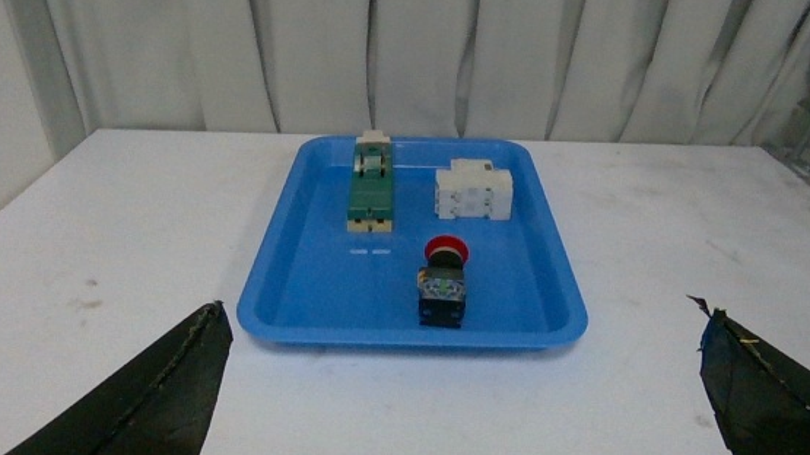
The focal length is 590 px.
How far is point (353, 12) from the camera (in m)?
0.656
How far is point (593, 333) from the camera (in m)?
0.465
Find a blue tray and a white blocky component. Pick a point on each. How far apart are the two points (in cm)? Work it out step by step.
Blue tray: pixel (324, 286), depth ≈ 50.3 cm
White blocky component: pixel (473, 188), depth ≈ 57.8 cm
Gap in the image plane ≈ 16.1 cm
Depth gap = 57.8 - 50.3 = 7.5 cm
Distance = sqrt(gap in the image plane^2 + depth gap^2) = sqrt(16.1^2 + 7.5^2) = 17.8 cm
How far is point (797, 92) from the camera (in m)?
0.703
